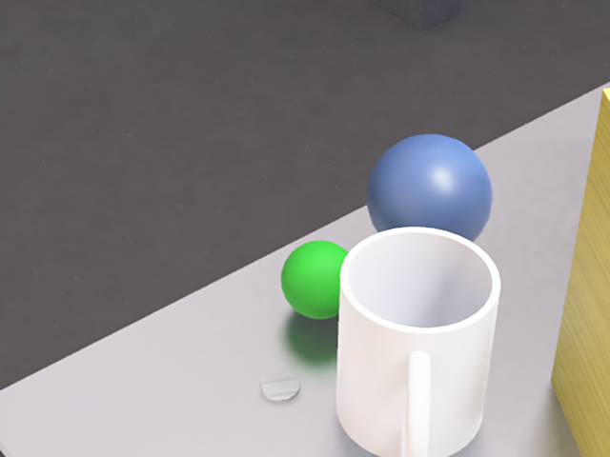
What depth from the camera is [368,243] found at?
23.85 inches

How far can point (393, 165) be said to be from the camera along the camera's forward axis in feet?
2.263

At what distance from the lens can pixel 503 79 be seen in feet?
7.758

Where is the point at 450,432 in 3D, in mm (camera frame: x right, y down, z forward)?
(66, 92, 606)

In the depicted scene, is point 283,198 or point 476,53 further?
point 476,53

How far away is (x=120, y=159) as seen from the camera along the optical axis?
2172mm

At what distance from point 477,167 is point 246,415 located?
17.7 cm

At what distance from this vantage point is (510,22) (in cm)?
251.5

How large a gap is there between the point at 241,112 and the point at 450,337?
68.41 inches

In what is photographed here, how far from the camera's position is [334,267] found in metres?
0.662

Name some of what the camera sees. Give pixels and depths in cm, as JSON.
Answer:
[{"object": "mug", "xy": [415, 358], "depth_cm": 56.3}]

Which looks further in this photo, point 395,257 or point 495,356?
point 495,356

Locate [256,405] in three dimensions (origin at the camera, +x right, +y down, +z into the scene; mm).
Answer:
(-23, 84, 640)

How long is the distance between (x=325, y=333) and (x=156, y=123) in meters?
1.611

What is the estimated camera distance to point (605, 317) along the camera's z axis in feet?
1.864

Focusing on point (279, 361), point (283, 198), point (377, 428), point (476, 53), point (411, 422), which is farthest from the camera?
point (476, 53)

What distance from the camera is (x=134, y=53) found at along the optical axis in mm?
2418

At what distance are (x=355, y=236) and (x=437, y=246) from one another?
126 mm
